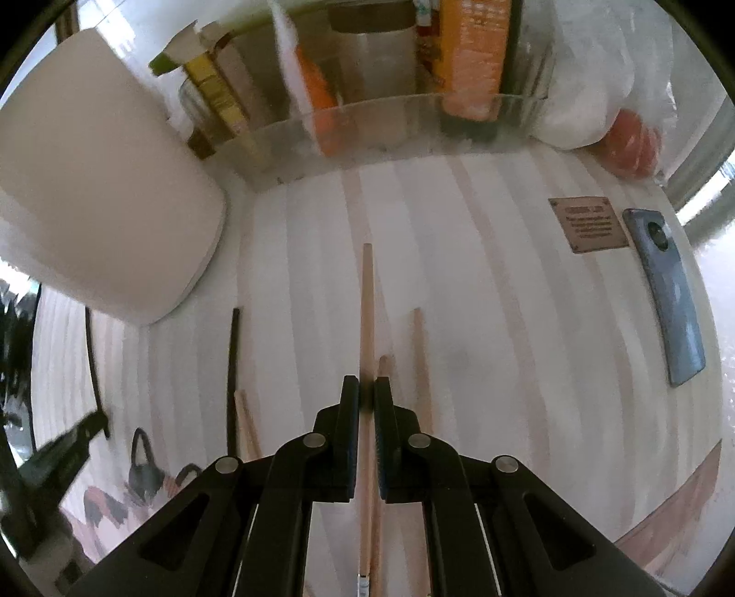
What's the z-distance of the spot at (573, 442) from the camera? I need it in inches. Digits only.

5.2

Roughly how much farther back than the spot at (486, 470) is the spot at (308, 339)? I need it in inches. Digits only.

4.1

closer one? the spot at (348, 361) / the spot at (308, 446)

spot at (308, 446)

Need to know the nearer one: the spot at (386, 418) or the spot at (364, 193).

spot at (386, 418)

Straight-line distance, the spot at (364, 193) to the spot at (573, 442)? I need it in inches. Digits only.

8.8

